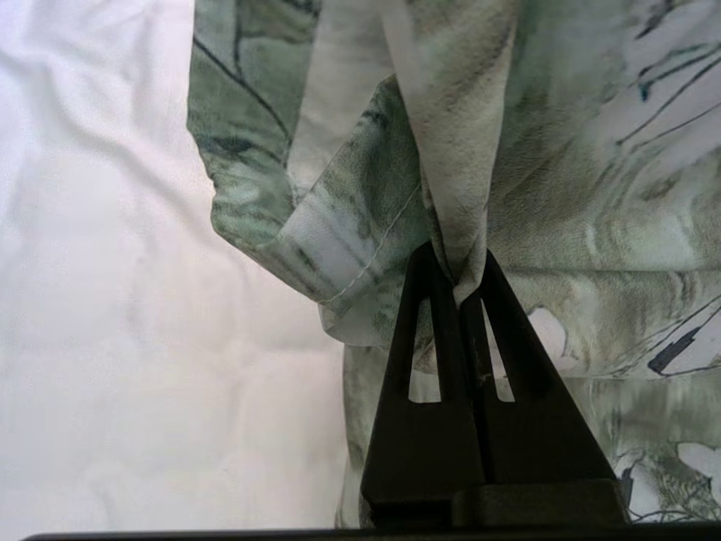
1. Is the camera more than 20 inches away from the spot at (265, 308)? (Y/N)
N
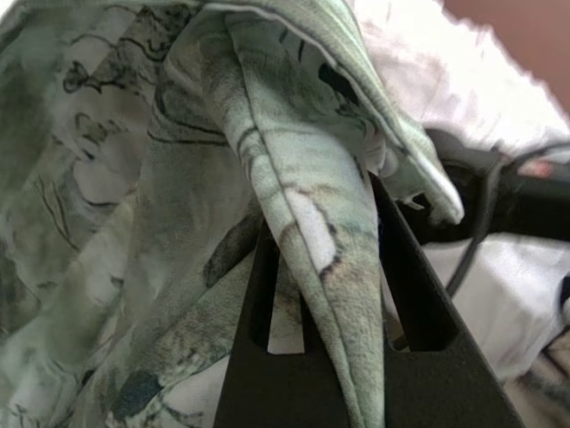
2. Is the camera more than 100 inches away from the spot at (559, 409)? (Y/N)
N
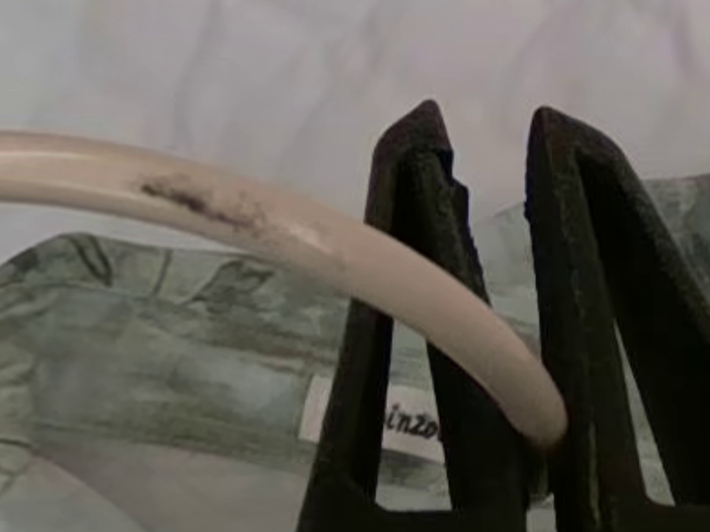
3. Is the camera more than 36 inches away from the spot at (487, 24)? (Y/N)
N
